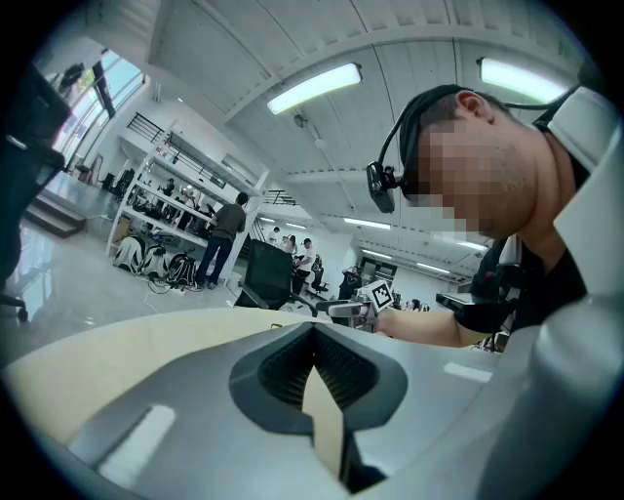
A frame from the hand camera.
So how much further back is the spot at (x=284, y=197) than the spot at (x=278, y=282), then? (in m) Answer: Estimated 4.05 m.
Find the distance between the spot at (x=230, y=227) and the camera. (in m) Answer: It's 2.04 m away.
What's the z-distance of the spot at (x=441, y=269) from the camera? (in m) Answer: Looks like 4.05 m.
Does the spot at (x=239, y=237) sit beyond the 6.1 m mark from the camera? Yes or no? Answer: No
